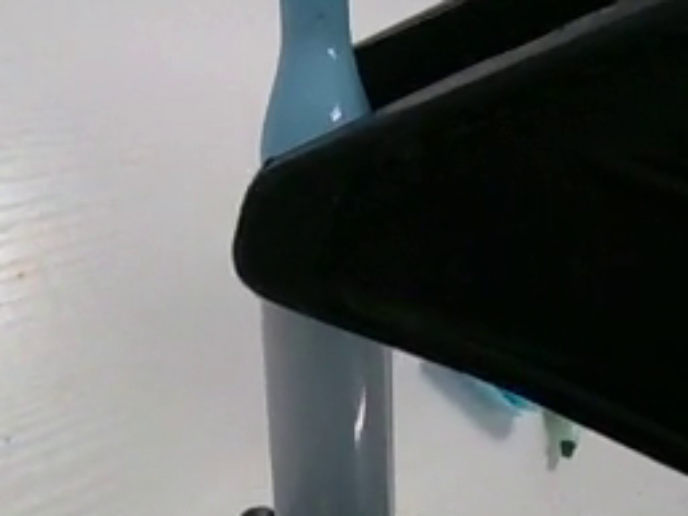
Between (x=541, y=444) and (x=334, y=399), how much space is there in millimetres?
274

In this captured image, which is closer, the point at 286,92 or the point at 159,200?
the point at 286,92

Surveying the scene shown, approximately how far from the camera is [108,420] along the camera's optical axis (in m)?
0.26

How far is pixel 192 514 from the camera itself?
267 mm

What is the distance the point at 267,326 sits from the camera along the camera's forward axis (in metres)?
0.12

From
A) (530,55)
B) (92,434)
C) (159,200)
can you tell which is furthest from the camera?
(159,200)

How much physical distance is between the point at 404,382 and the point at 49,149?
0.13m

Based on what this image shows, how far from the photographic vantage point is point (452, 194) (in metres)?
0.10

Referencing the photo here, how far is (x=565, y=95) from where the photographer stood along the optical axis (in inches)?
3.66

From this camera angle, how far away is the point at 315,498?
0.12 metres

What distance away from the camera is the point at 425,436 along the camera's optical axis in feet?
1.10

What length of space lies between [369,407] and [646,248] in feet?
0.12

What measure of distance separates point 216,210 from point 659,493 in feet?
0.73

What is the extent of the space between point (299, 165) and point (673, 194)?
0.03 meters

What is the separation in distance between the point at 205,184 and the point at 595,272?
0.743 ft

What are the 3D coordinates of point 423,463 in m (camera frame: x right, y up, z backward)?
(0.025, -0.065, -0.329)

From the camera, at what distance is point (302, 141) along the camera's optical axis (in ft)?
0.37

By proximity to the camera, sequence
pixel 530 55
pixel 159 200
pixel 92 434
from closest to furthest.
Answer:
pixel 530 55 → pixel 92 434 → pixel 159 200

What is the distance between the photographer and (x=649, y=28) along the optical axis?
3.54 inches

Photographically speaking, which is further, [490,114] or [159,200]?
[159,200]

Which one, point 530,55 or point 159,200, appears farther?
point 159,200

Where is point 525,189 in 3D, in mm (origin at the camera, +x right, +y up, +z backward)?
(16, 6, -96)

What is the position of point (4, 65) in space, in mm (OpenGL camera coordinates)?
(-87, 48, -282)
